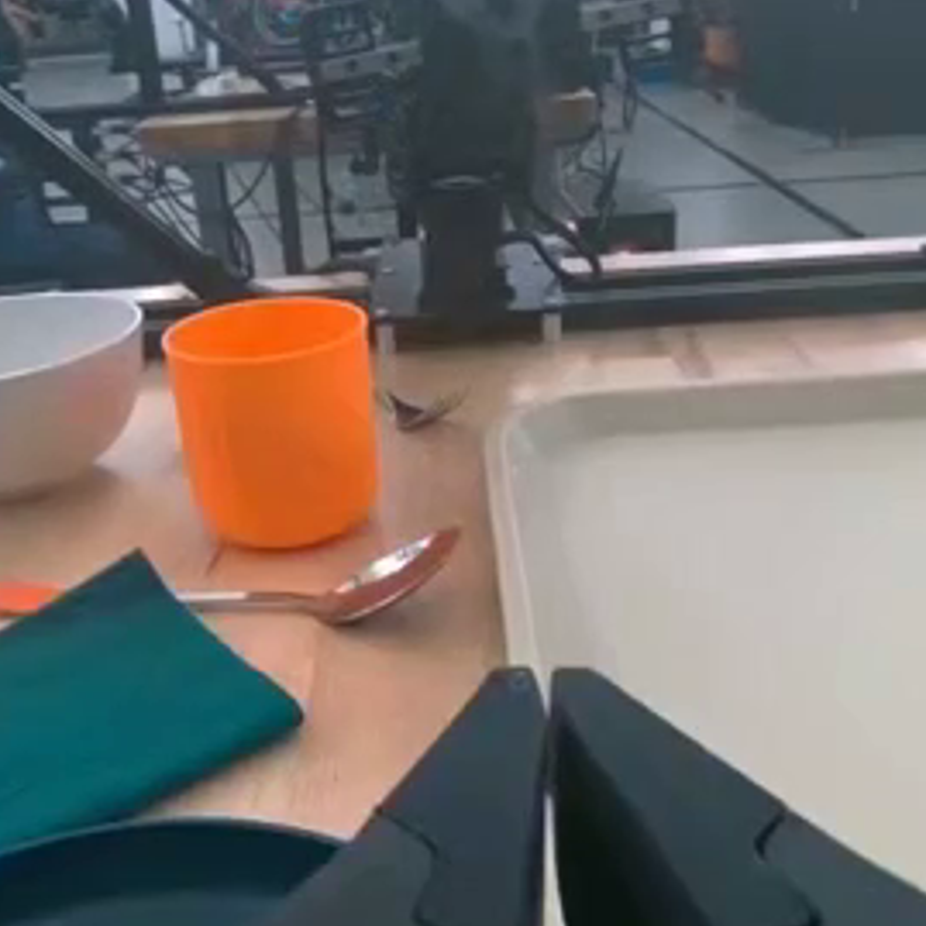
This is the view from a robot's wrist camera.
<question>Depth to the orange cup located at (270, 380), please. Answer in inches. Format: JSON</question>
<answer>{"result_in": 17}</answer>
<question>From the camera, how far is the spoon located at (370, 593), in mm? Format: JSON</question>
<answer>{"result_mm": 421}</answer>
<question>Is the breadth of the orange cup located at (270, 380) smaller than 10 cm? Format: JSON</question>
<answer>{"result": true}</answer>
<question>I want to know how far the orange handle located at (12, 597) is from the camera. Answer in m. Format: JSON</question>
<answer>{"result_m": 0.46}</answer>
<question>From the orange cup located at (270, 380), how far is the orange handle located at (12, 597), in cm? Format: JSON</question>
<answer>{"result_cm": 14}</answer>
